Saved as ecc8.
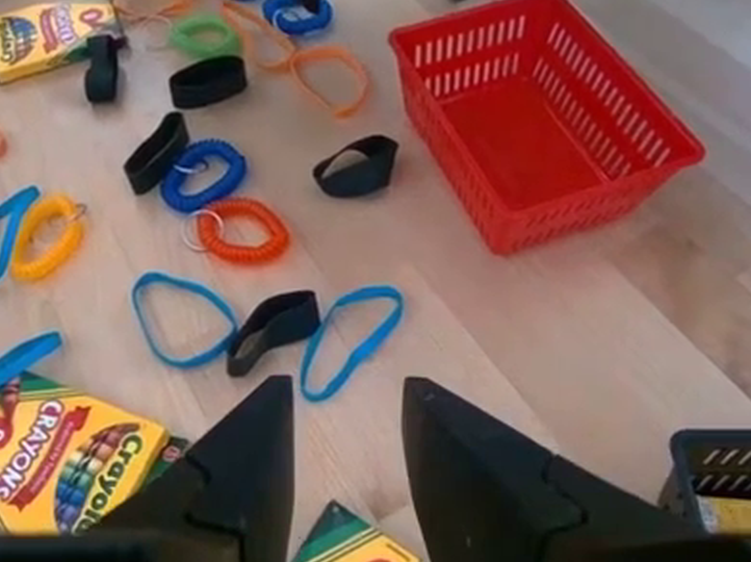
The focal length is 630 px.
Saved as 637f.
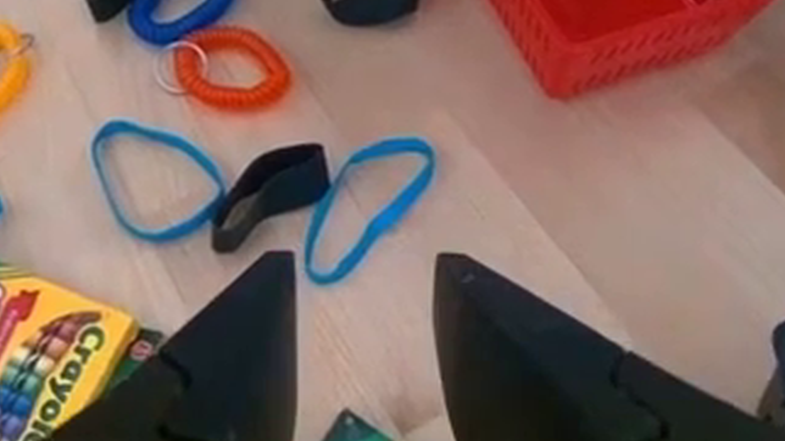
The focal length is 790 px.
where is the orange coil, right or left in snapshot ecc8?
left
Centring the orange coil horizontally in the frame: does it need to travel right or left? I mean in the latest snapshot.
right
